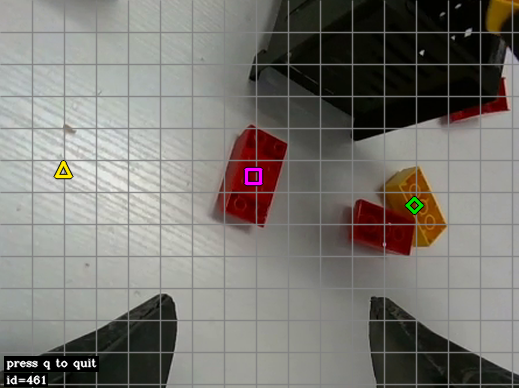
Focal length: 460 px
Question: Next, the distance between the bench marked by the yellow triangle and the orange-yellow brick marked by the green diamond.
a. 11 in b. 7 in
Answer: a

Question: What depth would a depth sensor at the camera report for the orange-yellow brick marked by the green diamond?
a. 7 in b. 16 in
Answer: b

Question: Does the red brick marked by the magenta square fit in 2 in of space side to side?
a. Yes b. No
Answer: a

